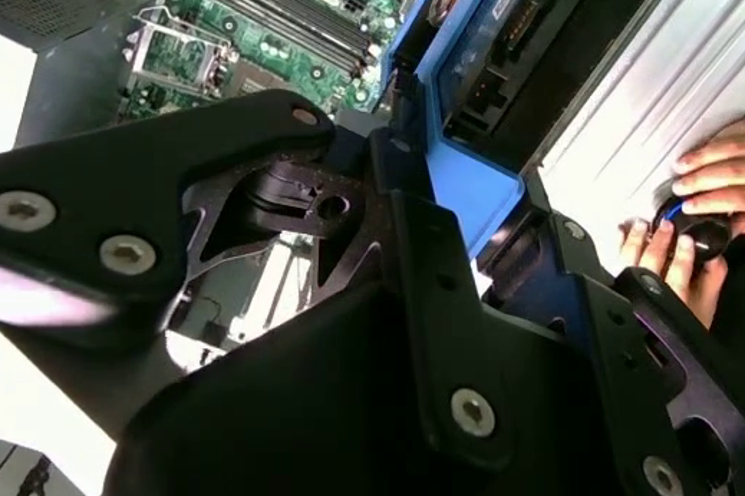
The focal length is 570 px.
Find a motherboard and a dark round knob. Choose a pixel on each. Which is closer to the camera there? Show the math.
Motherboard: pixel (246, 19), depth ~ 43.6 cm
Dark round knob: pixel (711, 230), depth ~ 48.0 cm
Compare the depths: 43.6 < 48.0
Answer: motherboard
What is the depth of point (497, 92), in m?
0.132
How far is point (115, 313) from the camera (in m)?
0.062
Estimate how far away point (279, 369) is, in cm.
6.6
